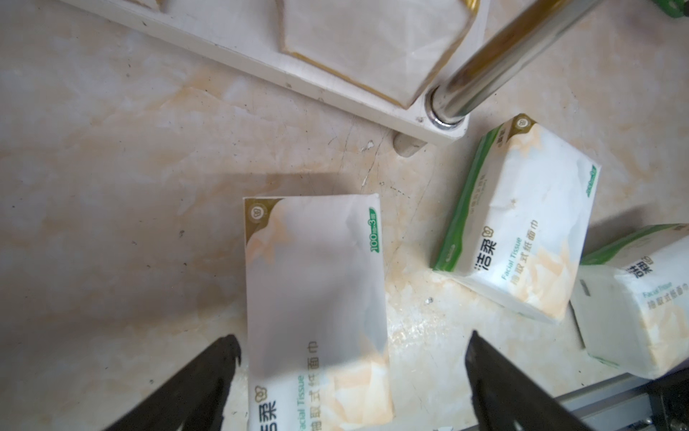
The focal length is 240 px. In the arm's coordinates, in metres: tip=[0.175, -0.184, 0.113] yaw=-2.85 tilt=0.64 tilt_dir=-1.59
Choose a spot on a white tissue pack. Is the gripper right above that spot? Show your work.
White tissue pack: pixel (319, 369)
Where the gripper would land: (330, 316)
Gap right in the image ≈ -0.006 m
Gap up in the image ≈ -0.026 m
Image right, in the arm's axes = (cos(yaw), sin(yaw)) = (cos(-2.85), sin(-2.85)) = (-0.958, -0.287)
Image up, in the arm's axes = (-sin(yaw), cos(yaw)) = (0.287, -0.958)
Move = gap right × image right + gap up × image up = -0.006 × (-0.958, -0.287) + (-0.026) × (0.287, -0.958) = (-0.002, 0.027) m
Target = tip + move = (0.175, -0.184) + (-0.002, 0.027) = (0.173, -0.157) m
Distance to move = √((-0.002)² + 0.027²) = 0.027 m
Lined up (within 0.02 m)? 0.027 ≥ 0.02, so no
